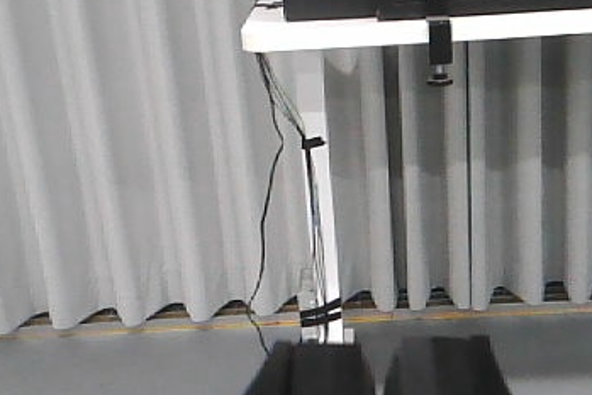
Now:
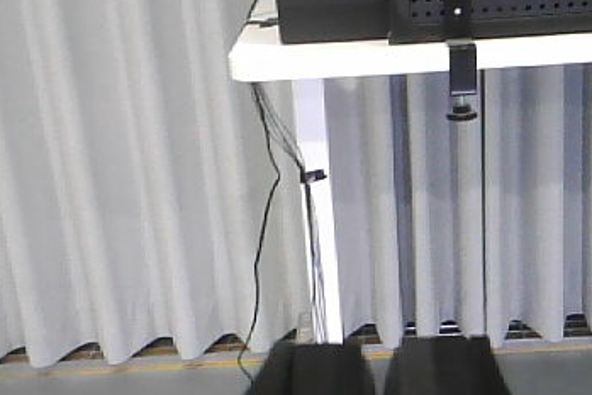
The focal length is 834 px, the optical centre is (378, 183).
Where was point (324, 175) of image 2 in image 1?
[324, 143]
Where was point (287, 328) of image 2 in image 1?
[289, 293]
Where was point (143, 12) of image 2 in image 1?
[158, 2]
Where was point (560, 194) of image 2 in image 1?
[538, 168]
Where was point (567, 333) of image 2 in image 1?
[546, 298]
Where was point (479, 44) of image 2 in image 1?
[454, 21]
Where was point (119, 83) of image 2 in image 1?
[136, 67]
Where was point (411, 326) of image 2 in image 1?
[403, 292]
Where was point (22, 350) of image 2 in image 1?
[45, 314]
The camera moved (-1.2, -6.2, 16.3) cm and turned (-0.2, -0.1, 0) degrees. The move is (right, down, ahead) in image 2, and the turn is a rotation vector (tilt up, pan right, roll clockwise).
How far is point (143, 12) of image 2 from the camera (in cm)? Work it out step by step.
In image 1: (158, 2)
Lens distortion: small
Corrected for the turn = (158, 2) rotated by (0.2, 0.1, 0) degrees = (159, -1)
Shift in x = 159 - 143 = 16 px
Pixels from centre = 159 - 378 = -219 px
Depth = (focal length * move right - pixels from centre * move ahead) / shift = (834 * (-1.2) - (-219) * 16.3) / 16 = (-1000.8 - (-3569.7)) / 16 = 2568.9 / 16 = 160.6 cm
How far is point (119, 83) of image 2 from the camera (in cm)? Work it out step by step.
In image 1: (136, 67)
Lens distortion: small
Corrected for the turn = (136, 67) rotated by (0.2, 0.1, 0) degrees = (137, 64)
Shift in y = 64 - 83 = -19 px
Pixels from centre = 64 - 183 = -119 px
Depth = (focal length * move down - pixels from centre * move ahead) / shift = (834 * (-6.2) - (-119) * 16.3) / (-19) = (-5170.8 - (-1939.7)) / (-19) = -3231.1 / (-19) = 170.1 cm
